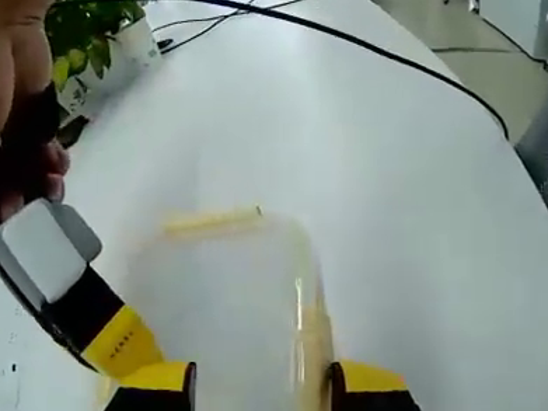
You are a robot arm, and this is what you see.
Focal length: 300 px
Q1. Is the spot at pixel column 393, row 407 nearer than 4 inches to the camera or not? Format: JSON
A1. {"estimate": true}

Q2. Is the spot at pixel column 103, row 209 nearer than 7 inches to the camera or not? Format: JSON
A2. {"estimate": false}

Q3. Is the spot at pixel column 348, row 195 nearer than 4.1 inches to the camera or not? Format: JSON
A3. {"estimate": false}

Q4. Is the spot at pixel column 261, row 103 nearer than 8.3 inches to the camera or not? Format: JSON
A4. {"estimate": false}

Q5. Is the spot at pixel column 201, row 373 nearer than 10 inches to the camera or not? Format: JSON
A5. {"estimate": true}

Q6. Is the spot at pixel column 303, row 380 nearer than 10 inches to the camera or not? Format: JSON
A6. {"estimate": true}

